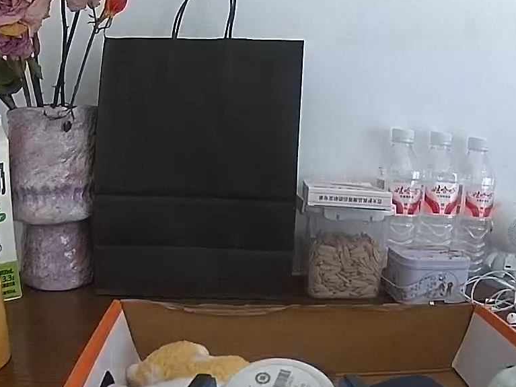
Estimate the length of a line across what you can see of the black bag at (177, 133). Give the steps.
Physical size ~ 24.7 cm
Endpoints: (97, 129), (297, 139)
Size in the image = sqrt((297 - 97)**2 + (139 - 129)**2) = 200 px
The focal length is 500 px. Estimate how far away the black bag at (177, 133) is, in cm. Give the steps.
Distance = focal length * physical size / size in the image = 500 * 24.7 / 200 = 61.8 cm
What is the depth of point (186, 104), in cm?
58.2
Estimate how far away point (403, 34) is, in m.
0.68
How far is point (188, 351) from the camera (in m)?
0.36
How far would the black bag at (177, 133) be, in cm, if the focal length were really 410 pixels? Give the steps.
Distance = focal length * physical size / size in the image = 410 * 24.7 / 200 = 50.6 cm
